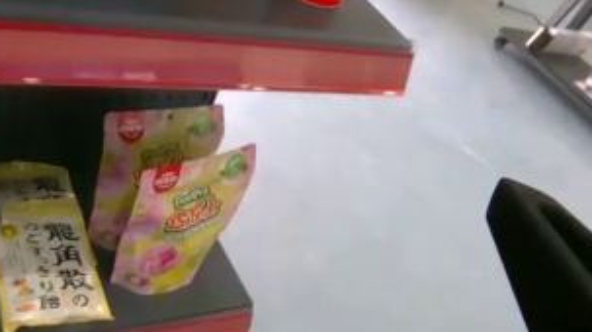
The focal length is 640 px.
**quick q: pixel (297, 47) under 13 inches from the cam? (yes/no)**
no

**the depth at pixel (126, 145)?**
29.3 inches

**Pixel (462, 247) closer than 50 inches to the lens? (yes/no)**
no

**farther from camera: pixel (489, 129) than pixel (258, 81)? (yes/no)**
yes

